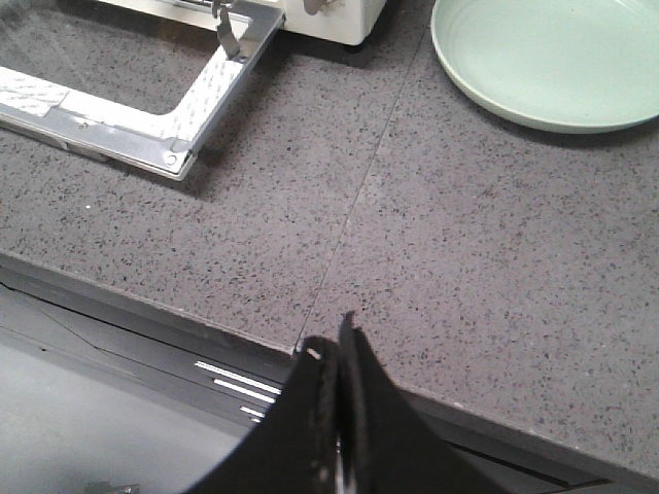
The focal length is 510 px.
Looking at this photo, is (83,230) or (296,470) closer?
(296,470)

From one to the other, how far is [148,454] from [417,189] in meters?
0.994

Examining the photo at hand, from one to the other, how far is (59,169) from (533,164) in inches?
13.44

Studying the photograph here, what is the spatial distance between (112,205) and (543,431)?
0.304 m

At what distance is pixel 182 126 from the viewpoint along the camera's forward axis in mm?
338

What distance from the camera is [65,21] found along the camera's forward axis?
46.1 cm

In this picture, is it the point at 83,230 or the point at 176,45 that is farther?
the point at 176,45

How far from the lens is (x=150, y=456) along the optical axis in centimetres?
108.6

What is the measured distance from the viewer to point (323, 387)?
8.9 centimetres

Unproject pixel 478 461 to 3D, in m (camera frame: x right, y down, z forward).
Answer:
(0.128, 0.190, 0.429)

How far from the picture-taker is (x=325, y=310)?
0.309m

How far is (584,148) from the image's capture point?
0.359 meters

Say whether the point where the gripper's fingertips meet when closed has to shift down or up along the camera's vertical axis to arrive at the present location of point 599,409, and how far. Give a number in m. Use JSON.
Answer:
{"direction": "down", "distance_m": 0.061}

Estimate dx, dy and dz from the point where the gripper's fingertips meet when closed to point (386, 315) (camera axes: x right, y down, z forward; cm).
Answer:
(3.3, 1.7, 18.9)

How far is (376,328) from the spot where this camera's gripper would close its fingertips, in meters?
0.189

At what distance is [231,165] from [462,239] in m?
0.171

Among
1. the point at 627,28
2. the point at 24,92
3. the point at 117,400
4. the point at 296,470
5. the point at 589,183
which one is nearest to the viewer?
the point at 296,470

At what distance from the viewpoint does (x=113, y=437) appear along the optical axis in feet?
3.637

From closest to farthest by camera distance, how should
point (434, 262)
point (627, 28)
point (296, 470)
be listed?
point (296, 470) → point (434, 262) → point (627, 28)

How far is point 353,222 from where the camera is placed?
33.9 centimetres

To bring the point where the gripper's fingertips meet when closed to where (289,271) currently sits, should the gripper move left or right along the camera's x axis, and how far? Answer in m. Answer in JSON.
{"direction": "left", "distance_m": 0.026}

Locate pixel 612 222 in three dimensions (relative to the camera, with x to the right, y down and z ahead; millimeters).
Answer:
(184, -8, 329)

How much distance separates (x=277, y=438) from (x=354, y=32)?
0.351 meters

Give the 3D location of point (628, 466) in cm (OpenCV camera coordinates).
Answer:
(15.3, 11.7, 25.8)

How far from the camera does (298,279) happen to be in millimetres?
321

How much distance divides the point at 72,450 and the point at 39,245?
3.122ft

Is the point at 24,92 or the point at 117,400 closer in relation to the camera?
the point at 24,92
